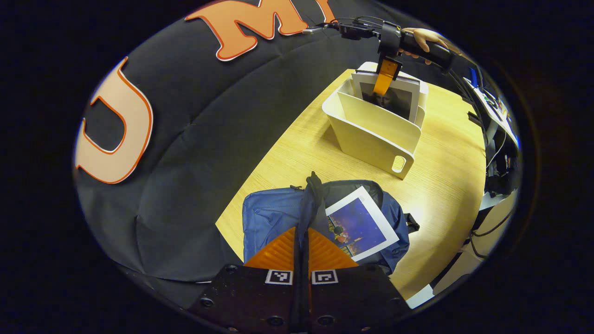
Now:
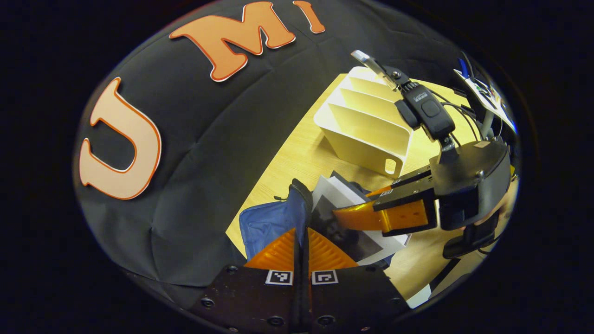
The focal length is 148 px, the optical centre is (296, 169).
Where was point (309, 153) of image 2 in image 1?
[311, 144]
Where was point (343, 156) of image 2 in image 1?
[348, 150]
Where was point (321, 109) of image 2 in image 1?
[329, 98]
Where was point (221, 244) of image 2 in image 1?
[210, 236]
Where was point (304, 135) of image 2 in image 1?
[306, 125]
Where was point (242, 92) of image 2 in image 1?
[247, 74]
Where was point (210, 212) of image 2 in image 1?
[200, 201]
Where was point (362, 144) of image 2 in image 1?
[371, 137]
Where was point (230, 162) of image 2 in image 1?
[226, 147]
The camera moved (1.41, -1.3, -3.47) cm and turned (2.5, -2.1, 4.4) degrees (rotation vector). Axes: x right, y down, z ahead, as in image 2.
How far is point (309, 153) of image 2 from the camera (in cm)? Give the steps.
Match in image 1: (311, 144)
Lens distortion: small
Without the rotation = (311, 144) rotated by (-2.5, 2.1, -4.4) degrees = (315, 149)
Parallax in x = 315 - 309 = 6 px, too small to triangulate
Depth by eye ≈ 54.9 cm
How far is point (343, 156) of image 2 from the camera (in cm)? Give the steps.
Match in image 1: (348, 150)
Lens distortion: small
Without the rotation = (348, 150) rotated by (-2.5, 2.1, -4.4) degrees = (352, 152)
Parallax in x = 352 - 343 = 9 px, too small to triangulate
Depth by eye ≈ 44.2 cm
